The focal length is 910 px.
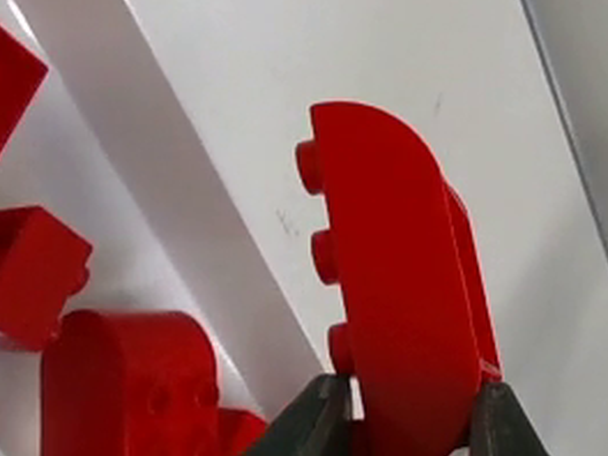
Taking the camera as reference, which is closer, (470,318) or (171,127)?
(470,318)

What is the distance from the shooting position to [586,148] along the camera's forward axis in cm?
61.3

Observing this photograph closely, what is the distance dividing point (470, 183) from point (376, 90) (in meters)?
0.09

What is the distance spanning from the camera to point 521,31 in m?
0.50

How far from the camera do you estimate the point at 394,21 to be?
1.335 ft

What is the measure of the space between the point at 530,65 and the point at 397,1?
5.08 inches

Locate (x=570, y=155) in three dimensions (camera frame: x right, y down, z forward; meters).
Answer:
(0.162, -0.045, 0.541)

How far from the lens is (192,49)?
316mm

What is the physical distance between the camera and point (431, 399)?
13.5cm

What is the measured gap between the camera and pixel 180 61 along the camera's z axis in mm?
312

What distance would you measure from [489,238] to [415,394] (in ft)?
1.10

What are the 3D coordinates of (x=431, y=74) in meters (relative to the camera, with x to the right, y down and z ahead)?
(0.061, -0.072, 0.428)

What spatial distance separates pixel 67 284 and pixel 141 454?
0.157ft

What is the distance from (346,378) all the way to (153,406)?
0.385 ft

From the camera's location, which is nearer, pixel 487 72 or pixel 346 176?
pixel 346 176

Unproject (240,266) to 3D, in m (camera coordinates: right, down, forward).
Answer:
(-0.019, 0.012, 0.285)

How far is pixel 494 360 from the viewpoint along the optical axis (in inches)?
5.72

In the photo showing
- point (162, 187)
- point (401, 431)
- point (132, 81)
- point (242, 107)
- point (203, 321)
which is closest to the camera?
point (401, 431)

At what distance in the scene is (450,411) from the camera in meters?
0.13

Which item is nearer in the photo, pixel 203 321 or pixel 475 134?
pixel 203 321

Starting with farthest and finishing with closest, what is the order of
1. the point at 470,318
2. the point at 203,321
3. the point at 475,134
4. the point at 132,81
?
the point at 475,134
the point at 203,321
the point at 132,81
the point at 470,318

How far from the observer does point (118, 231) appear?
286 mm
